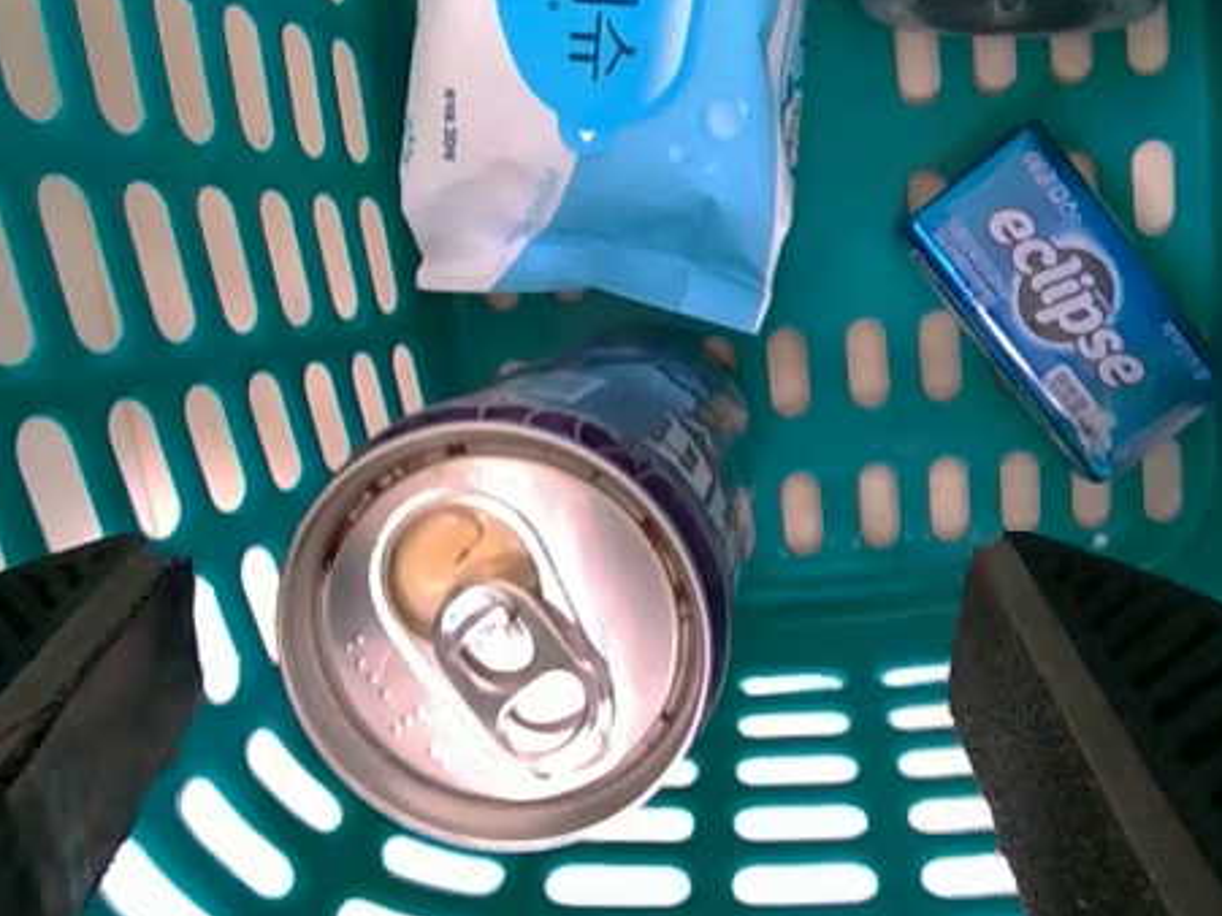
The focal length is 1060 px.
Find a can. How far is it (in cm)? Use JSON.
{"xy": [505, 584], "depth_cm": 12.7}
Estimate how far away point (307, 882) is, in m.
0.176
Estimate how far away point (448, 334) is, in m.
0.268
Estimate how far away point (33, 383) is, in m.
0.145
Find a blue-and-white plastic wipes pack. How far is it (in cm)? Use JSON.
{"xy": [608, 55], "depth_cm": 21.1}
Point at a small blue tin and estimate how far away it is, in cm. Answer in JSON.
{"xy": [1047, 283], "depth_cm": 23.6}
